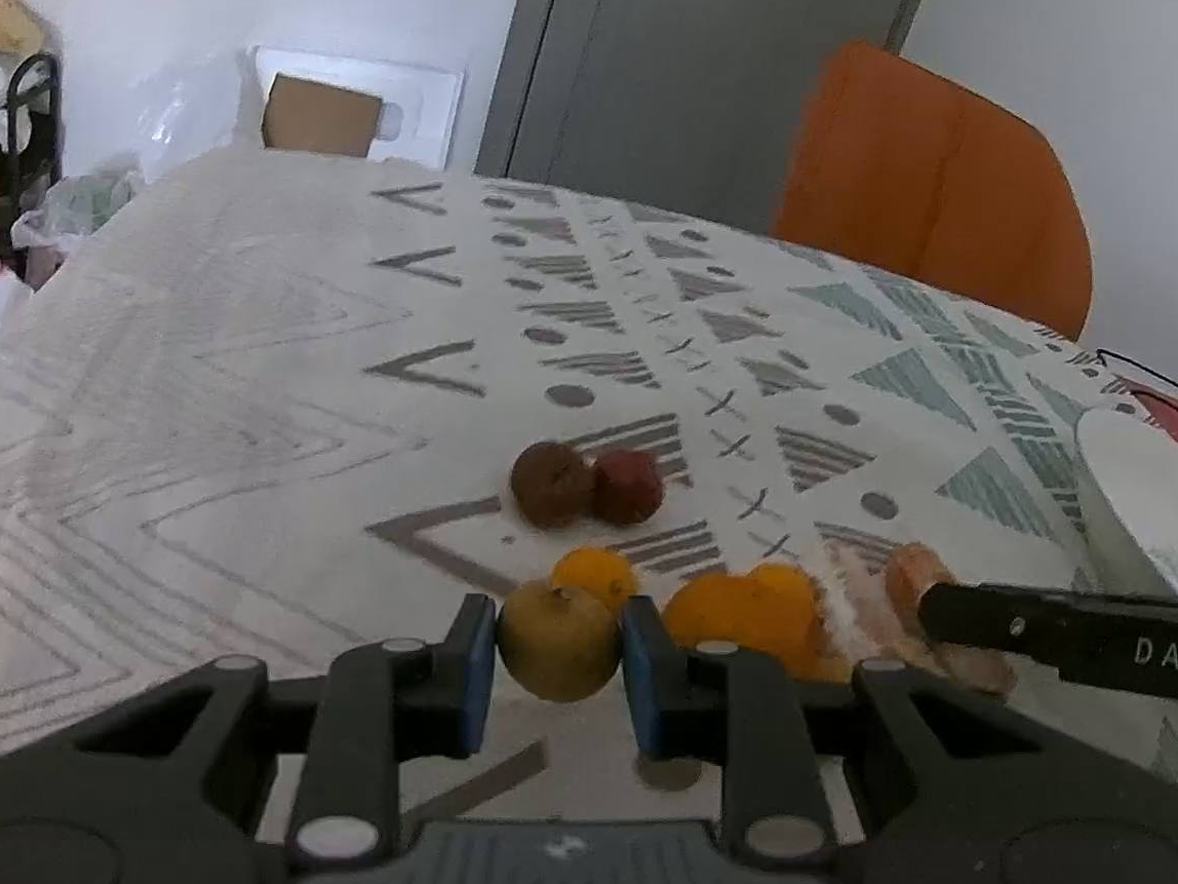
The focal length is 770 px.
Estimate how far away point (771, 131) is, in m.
1.647
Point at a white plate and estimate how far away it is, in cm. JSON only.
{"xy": [1166, 528], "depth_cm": 34.2}
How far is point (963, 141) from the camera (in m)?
0.759
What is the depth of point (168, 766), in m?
0.065
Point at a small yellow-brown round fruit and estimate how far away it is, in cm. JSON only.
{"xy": [556, 635], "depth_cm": 13.3}
